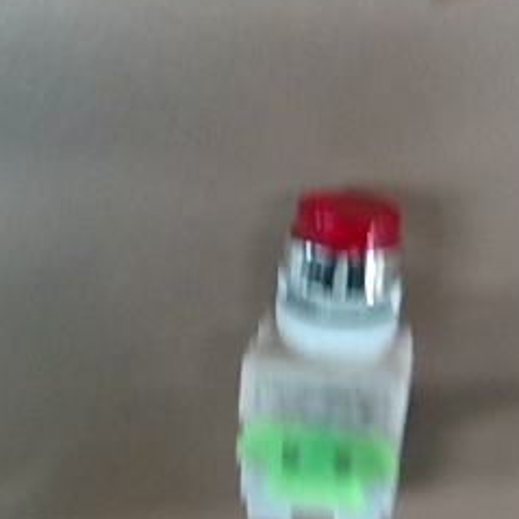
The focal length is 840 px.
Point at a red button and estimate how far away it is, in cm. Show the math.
Location: (326, 387)
Edge pixels: (245, 353), (410, 376)
Span in the image = √((410 − 245)² + (376 − 353)²) = 167 px
Actual span ≈ 3.9 cm
Distance = focal length × actual span ÷ span in the image = 840 × 3.9 ÷ 167 = 19.6 cm
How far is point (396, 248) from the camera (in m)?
0.193
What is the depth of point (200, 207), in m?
0.206
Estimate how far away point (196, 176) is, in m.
0.204
